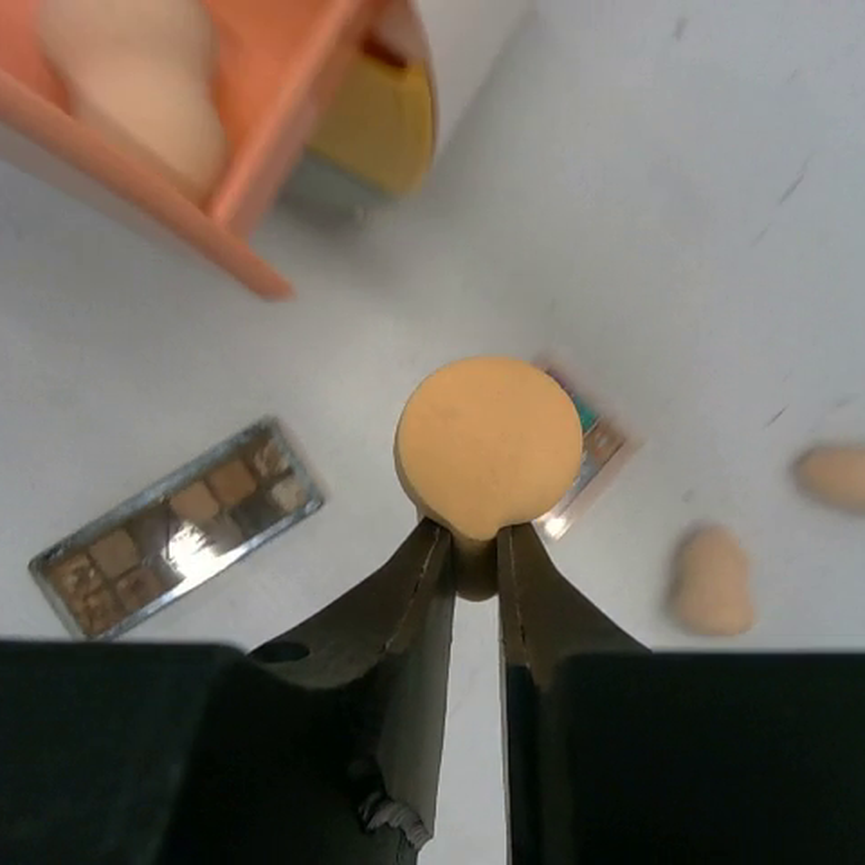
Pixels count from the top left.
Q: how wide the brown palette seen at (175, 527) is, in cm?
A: approx. 5.3cm
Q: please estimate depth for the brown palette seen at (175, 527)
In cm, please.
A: approx. 34.3cm
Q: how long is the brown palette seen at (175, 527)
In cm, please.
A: approx. 13.3cm
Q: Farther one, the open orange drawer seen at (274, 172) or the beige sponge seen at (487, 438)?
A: the open orange drawer
